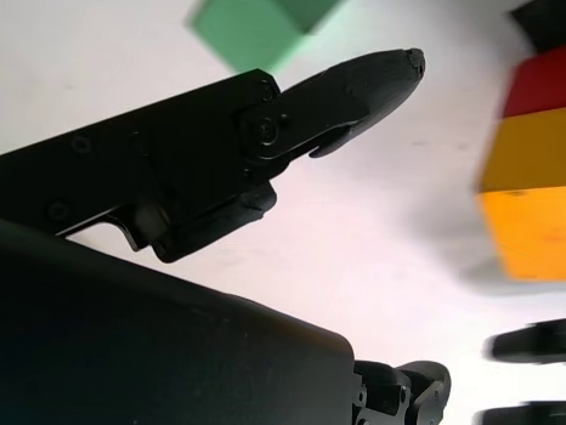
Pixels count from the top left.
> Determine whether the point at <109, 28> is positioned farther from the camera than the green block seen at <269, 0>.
yep
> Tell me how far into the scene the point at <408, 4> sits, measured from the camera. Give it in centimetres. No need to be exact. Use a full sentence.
The distance between the lens and the point at <408, 4> is 23 cm.
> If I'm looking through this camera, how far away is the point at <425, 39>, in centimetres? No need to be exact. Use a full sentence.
From the lens, the point at <425, 39> is about 24 cm away.
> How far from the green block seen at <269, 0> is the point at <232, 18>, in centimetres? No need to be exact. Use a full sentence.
The Euclidean distance from the point at <232, 18> to the green block seen at <269, 0> measures 2 cm.
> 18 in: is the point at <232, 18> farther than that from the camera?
nope
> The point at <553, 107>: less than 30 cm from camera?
yep
